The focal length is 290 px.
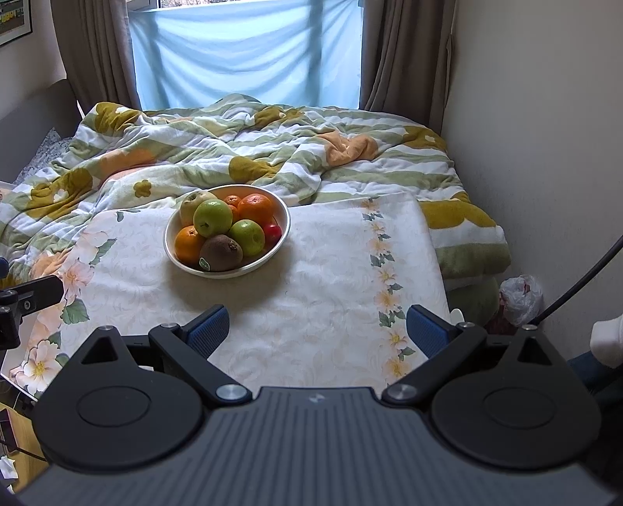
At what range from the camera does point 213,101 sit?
1.451 metres

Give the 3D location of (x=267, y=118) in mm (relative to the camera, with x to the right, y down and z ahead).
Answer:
(-201, -513, 1152)

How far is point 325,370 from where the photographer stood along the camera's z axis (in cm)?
30.2

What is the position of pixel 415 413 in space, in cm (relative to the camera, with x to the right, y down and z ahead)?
(2.1, 3.6, 4.9)

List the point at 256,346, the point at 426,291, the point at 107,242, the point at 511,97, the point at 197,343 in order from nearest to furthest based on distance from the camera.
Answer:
the point at 197,343 → the point at 256,346 → the point at 426,291 → the point at 107,242 → the point at 511,97

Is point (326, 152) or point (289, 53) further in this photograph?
point (289, 53)

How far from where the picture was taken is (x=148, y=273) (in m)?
0.385

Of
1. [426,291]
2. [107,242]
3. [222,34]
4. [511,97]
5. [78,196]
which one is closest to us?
[426,291]

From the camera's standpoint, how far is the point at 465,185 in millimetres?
1104

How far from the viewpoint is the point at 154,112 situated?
1224mm

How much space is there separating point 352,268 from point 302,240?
3.48 inches

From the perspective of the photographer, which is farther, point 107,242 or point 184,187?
point 184,187

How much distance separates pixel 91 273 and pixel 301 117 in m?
0.975

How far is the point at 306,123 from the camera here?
1.109 metres

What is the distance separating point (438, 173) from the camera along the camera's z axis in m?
0.876

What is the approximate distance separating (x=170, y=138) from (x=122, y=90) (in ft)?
2.446

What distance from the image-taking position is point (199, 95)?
1.423 m

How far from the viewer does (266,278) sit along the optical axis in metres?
0.391

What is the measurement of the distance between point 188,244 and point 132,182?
0.622 metres

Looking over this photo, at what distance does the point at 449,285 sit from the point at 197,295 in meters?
0.509

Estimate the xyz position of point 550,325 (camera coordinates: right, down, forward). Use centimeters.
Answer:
(64.4, 23.5, 57.2)

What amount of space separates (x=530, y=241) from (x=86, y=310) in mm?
1064

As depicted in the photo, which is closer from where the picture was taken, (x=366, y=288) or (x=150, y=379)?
(x=150, y=379)
